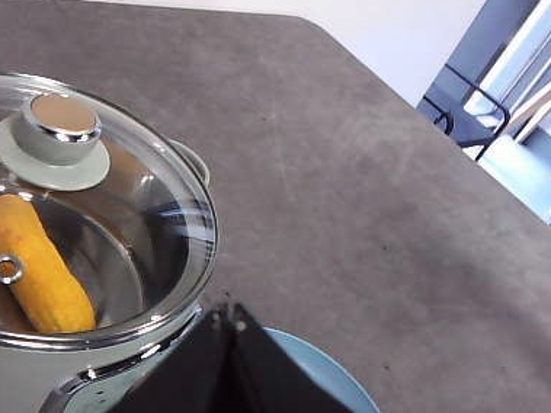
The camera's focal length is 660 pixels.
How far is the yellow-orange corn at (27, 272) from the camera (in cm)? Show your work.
True size ≈ 3.7 cm
Edges: (8, 284), (59, 253)
Size in the image = √((59 - 8)² + (284 - 253)²) = 60 px
Distance = focal length × true size / size in the image = 660 × 3.7 / 60 = 40.7 cm
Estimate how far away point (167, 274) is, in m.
0.462
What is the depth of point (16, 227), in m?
0.448
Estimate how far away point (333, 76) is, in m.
1.081
